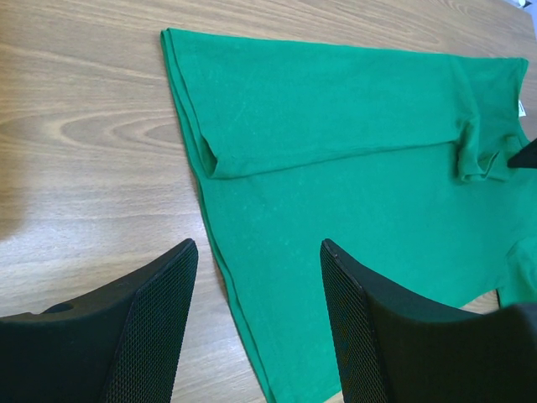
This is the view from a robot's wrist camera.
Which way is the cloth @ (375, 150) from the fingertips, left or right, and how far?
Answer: 13.0 cm right
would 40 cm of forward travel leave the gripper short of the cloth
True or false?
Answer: False
